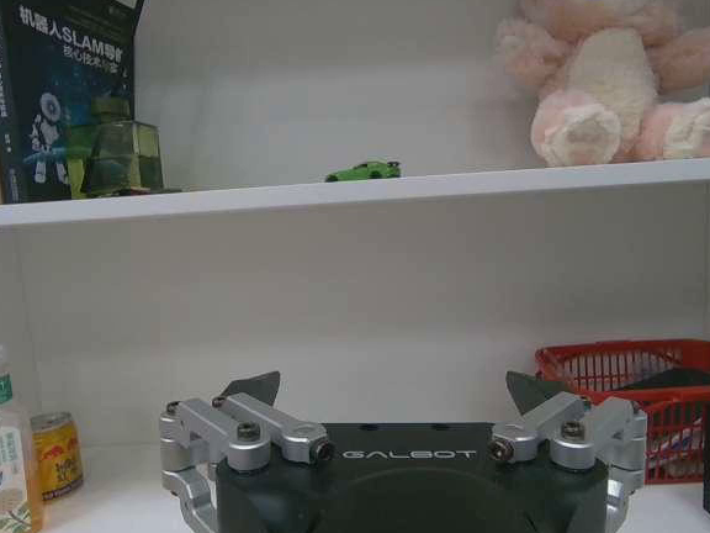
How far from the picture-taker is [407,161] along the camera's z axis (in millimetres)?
654

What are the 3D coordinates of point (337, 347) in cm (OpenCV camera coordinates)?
(-2.5, 11.5, 68.8)

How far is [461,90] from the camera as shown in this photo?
0.640 metres

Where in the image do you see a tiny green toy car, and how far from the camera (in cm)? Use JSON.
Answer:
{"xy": [361, 169], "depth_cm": 50.5}

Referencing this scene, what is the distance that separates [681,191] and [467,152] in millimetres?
296

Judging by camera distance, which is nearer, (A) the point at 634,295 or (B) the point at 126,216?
(B) the point at 126,216

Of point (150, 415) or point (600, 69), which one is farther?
point (150, 415)

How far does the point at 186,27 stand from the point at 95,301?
0.400 metres

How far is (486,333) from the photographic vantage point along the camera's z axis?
674mm

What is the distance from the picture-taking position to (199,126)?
2.176 feet

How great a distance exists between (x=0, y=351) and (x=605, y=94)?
0.687 meters

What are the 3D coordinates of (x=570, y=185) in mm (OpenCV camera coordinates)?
(188, -70, 416)

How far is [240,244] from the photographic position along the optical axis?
0.679m

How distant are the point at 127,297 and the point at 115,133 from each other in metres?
0.252

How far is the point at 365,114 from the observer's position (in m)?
0.650

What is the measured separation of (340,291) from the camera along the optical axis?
67.8cm

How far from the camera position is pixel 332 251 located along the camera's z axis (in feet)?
2.207

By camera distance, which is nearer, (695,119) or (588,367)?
(695,119)
